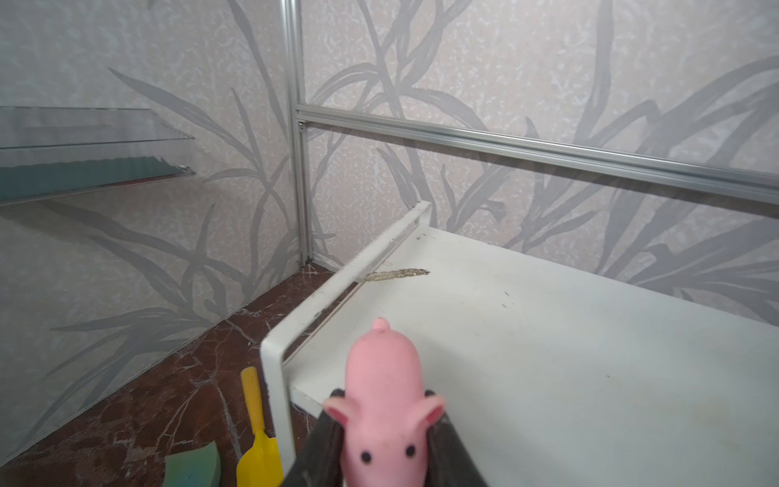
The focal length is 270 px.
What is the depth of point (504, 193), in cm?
52.6
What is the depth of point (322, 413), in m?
0.081
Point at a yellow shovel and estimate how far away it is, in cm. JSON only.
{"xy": [258, 470], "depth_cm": 37.3}
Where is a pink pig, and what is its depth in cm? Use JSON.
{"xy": [385, 413], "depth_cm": 7.3}
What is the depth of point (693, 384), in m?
0.144
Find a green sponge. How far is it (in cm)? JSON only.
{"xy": [193, 469], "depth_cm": 35.1}
